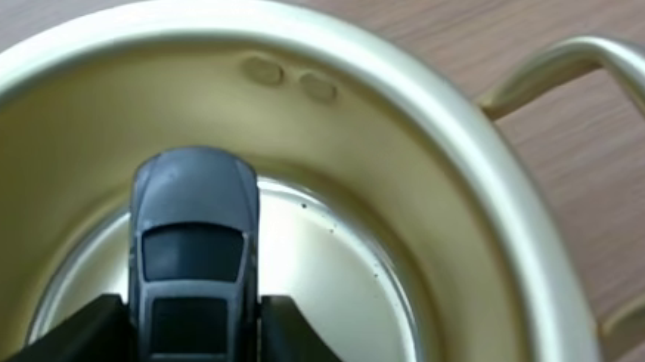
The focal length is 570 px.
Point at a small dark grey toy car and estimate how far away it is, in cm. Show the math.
Position in the image: (192, 312)
Edge pixels: (132, 319), (256, 322)
Span in the image = sqrt((256 - 132)**2 + (322 - 319)**2) = 124 px
True span ~ 2.2 cm
Distance from the camera = focal length * true span / span in the image = 570 * 2.2 / 124 = 10.1 cm
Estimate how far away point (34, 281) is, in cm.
16.4
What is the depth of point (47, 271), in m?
0.166
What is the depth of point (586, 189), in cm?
17.5
